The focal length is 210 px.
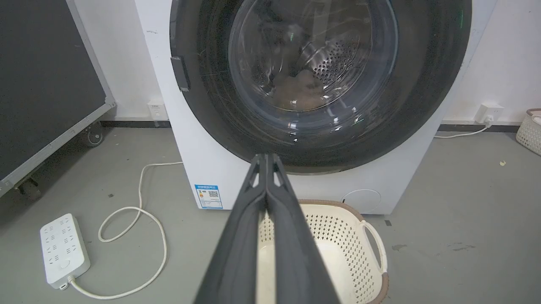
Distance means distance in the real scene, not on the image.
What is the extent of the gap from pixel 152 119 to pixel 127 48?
0.37m

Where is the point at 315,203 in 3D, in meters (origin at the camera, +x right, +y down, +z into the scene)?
(0.118, 0.145, 0.536)

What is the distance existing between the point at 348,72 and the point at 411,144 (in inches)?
9.03

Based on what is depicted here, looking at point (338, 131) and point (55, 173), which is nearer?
point (338, 131)

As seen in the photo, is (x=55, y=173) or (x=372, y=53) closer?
(x=372, y=53)

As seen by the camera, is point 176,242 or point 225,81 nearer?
point 225,81

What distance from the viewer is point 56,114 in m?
0.77

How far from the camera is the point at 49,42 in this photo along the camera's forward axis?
0.72 meters

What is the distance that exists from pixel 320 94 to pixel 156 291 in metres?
0.63

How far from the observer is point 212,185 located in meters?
0.60

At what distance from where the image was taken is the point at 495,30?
78.5 cm

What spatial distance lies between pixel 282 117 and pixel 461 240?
0.66 metres

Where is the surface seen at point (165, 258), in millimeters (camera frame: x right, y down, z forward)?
(-293, 310, 569)

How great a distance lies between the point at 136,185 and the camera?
31.54 inches

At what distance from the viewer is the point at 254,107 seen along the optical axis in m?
0.47

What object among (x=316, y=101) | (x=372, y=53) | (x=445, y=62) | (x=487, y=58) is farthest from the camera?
(x=487, y=58)

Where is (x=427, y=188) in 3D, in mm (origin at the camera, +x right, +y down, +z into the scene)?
(593, 155, 761)

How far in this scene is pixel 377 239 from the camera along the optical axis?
0.42 metres

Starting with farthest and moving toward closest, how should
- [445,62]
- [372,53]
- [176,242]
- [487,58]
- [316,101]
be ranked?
[487,58] → [176,242] → [316,101] → [372,53] → [445,62]

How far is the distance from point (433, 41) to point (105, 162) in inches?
47.79

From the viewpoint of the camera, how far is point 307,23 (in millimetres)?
382

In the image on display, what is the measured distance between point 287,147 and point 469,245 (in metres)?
0.64

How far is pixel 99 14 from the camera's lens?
0.84 metres
